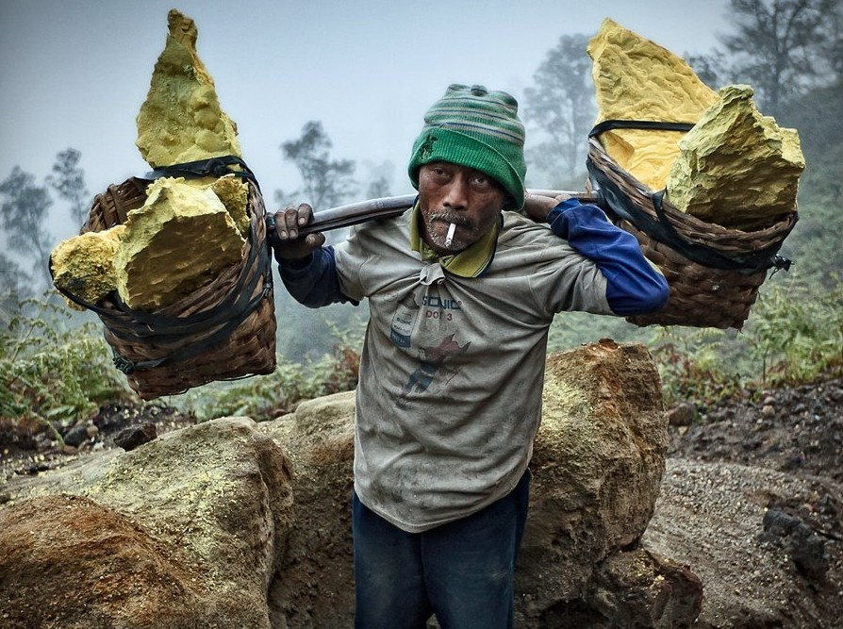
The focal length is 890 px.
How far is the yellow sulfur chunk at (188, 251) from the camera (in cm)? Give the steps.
Edge pixels: (118, 292), (232, 218)
True span ≈ 28.5 cm
Apparent span = √((232 − 118)² + (292 − 218)²) = 136 px
Depth = focal length × true span / apparent span = 890 × 28.5 / 136 = 186.5 cm
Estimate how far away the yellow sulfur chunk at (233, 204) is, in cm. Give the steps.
Edge pixels: (212, 182), (247, 235)
True span ≈ 14.7 cm
Apparent span = √((247 − 212)² + (235 − 182)²) = 64 px
Depth = focal length × true span / apparent span = 890 × 14.7 / 64 = 204.4 cm
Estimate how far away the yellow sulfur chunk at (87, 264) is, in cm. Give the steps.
Edge pixels: (87, 232), (87, 304)
True span ≈ 15.7 cm
Apparent span = 304 − 232 = 72 px
Depth = focal length × true span / apparent span = 890 × 15.7 / 72 = 194.1 cm
